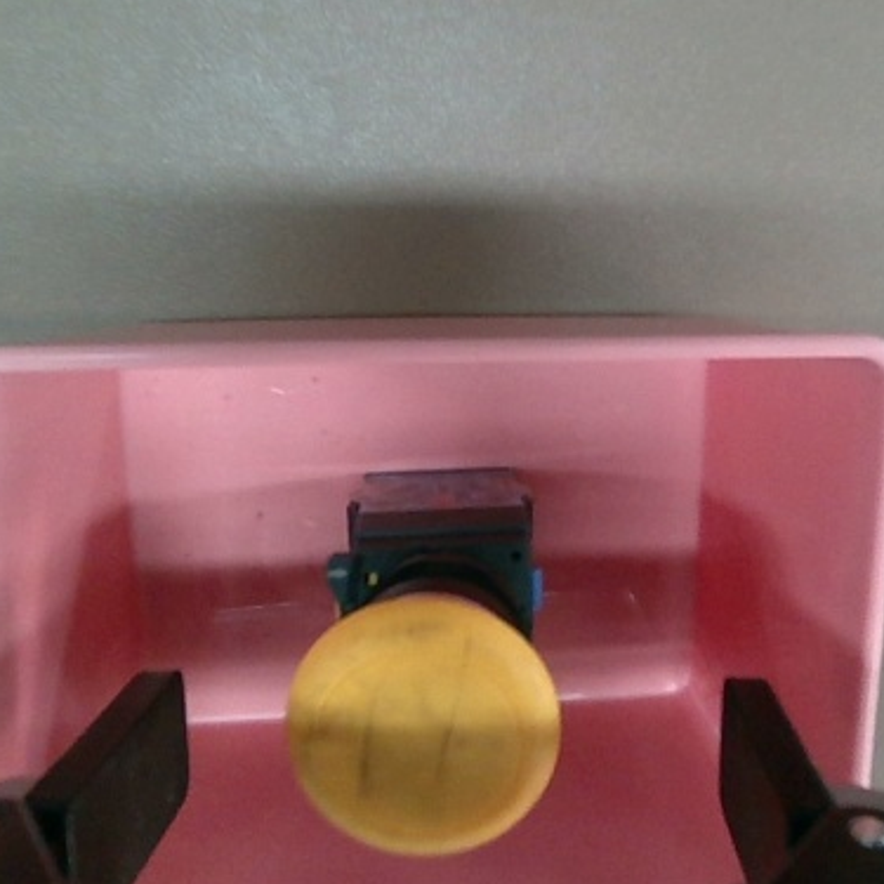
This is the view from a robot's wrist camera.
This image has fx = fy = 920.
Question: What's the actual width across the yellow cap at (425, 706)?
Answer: The yellow cap at (425, 706): about 3.7 cm.

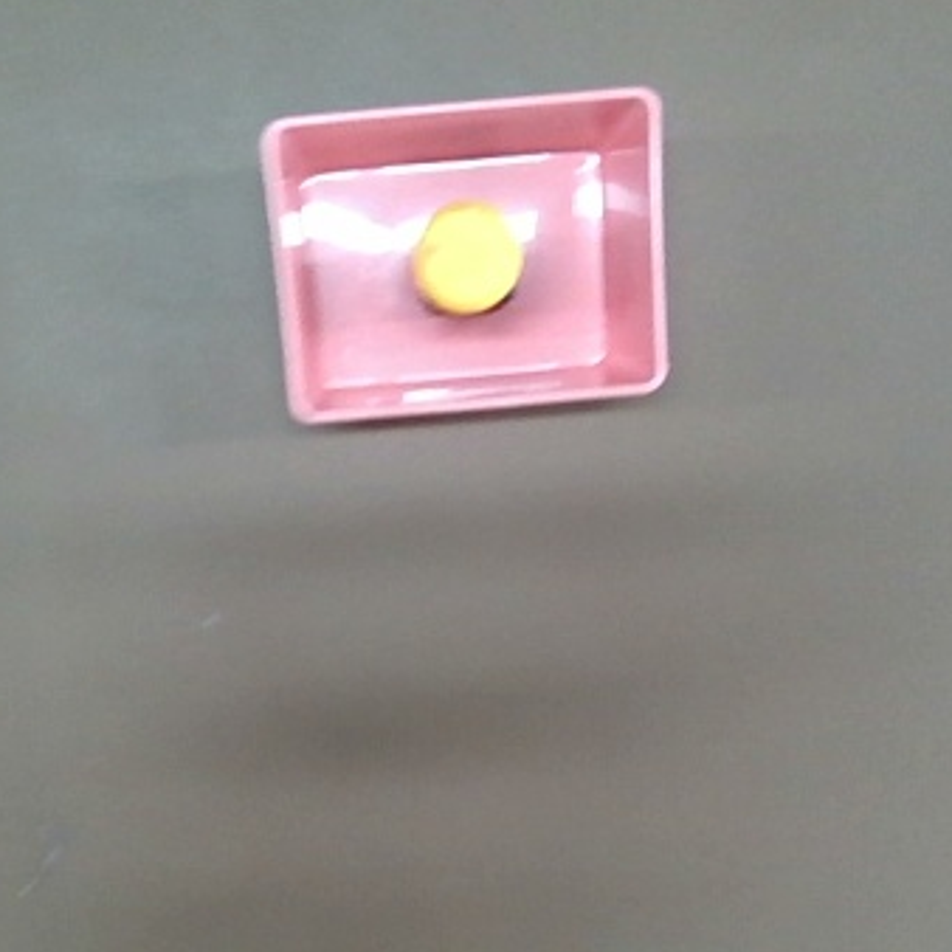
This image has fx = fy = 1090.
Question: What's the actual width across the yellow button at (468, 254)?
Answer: The yellow button at (468, 254): about 3.9 cm.

